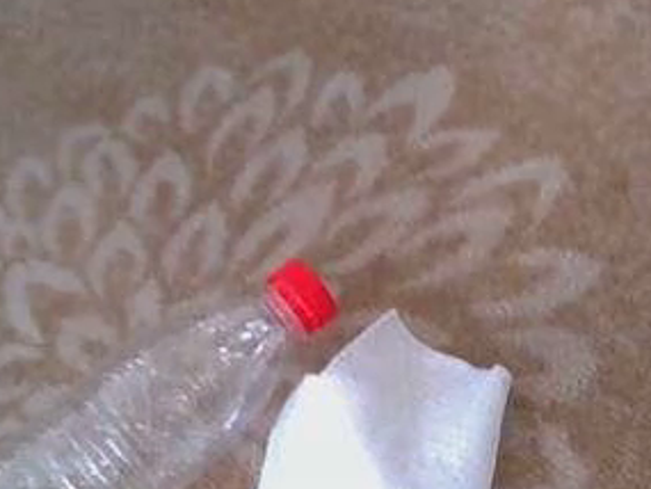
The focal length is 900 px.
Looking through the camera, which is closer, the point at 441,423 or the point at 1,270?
the point at 441,423

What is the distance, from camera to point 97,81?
60.9cm

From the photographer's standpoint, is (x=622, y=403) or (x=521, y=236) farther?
(x=521, y=236)

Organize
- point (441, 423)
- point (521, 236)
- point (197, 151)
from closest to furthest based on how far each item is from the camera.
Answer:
point (441, 423), point (521, 236), point (197, 151)

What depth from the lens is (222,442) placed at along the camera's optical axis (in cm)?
38.5

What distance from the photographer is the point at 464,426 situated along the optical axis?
0.34 metres

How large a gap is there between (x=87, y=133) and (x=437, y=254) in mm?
271

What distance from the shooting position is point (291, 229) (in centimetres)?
45.6

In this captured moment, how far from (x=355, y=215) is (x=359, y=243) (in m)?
0.02

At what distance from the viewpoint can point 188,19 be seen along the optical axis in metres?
0.61

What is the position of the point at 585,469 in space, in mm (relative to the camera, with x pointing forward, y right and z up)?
(323, 97, -84)

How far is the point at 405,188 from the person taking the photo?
0.44m

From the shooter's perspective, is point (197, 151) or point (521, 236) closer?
point (521, 236)

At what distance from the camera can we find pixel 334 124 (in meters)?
0.49

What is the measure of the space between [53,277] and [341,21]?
0.738ft

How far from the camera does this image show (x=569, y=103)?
0.44 metres

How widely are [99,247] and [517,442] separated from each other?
270 mm

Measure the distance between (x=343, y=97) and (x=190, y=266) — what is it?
127 millimetres

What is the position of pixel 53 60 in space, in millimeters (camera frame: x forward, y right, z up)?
(647, -191, 128)

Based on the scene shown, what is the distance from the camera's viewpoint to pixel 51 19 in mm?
683

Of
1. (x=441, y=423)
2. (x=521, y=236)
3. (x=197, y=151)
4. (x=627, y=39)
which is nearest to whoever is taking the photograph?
(x=441, y=423)

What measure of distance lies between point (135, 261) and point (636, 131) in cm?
26.3

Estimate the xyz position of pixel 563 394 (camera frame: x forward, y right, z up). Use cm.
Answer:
(34.5, 9.3, -5.9)
